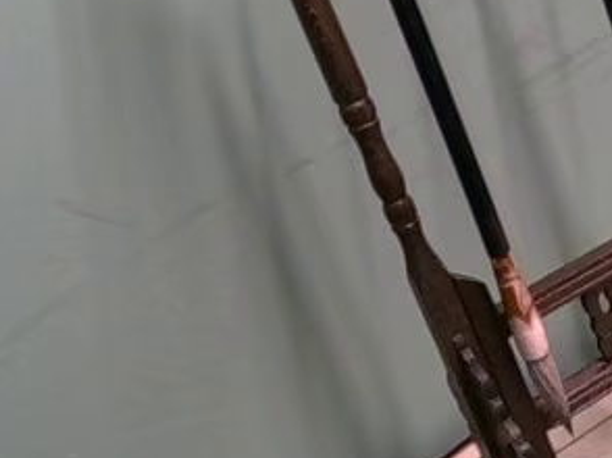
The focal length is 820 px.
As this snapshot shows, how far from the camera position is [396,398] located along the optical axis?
0.502 meters

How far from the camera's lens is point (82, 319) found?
44.5 centimetres

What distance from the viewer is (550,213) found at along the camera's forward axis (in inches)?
19.78

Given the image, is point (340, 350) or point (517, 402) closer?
point (517, 402)

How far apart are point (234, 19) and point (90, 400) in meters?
0.215

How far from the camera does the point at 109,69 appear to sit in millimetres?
424

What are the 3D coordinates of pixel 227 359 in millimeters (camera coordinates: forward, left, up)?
(470, 42, -71)

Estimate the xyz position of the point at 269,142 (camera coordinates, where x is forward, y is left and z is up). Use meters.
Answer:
(0.450, 0.019, 0.048)

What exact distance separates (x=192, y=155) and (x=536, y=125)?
20.7cm

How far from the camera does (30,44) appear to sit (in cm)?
41.3

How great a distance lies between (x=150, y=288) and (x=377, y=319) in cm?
13.2

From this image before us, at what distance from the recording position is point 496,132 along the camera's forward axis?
483 millimetres

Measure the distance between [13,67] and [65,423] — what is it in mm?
186

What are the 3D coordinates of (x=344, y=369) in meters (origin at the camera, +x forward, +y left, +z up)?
(0.490, -0.024, -0.081)

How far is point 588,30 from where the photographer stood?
483 millimetres

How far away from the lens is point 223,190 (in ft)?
1.476

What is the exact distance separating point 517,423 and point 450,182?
162 millimetres

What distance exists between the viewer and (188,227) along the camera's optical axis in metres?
0.449

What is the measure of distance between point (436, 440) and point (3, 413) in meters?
0.246
